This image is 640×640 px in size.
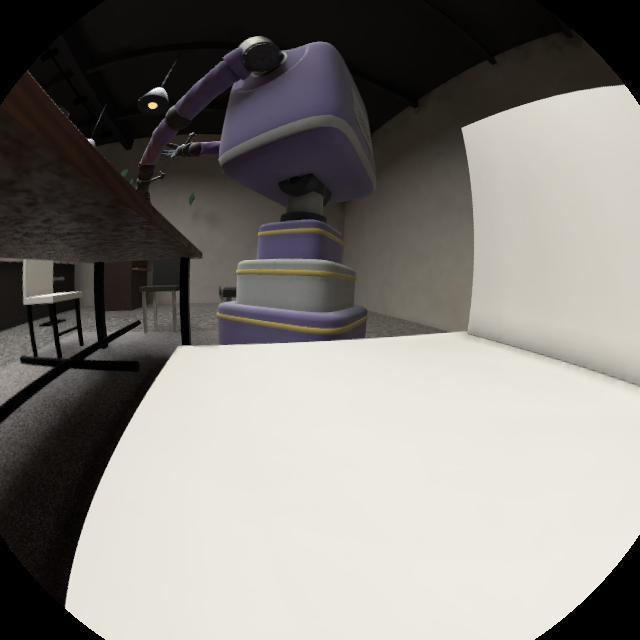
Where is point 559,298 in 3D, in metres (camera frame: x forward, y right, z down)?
(0.177, 0.297, -0.027)

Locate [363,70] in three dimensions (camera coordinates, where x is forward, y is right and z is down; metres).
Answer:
(2.188, 0.721, -4.136)

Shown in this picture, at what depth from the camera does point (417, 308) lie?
3.52m

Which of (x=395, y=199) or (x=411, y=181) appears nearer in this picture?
(x=411, y=181)

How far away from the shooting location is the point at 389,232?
13.412ft

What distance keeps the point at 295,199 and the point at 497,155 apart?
1.553 feet

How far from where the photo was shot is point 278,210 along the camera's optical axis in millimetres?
5081

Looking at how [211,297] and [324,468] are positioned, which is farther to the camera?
[211,297]

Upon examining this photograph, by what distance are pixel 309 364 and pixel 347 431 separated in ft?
0.29

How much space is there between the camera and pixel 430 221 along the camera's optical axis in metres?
3.11

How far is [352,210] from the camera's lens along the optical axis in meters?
5.33

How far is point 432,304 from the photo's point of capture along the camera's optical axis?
321.8 centimetres

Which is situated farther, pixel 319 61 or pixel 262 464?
pixel 319 61

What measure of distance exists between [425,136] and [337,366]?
14.824ft

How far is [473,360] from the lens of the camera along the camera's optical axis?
0.19m

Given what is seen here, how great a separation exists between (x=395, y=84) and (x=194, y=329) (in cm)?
503.1

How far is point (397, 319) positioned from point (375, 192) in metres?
2.80

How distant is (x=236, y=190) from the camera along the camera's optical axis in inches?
181.77

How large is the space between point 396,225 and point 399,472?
4.43 metres

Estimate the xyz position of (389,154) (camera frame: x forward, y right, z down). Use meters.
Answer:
(3.779, 1.427, -3.398)

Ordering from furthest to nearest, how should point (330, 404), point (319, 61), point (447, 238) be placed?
1. point (447, 238)
2. point (319, 61)
3. point (330, 404)

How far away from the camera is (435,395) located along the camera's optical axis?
127 millimetres

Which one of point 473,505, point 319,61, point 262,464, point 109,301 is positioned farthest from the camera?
point 109,301
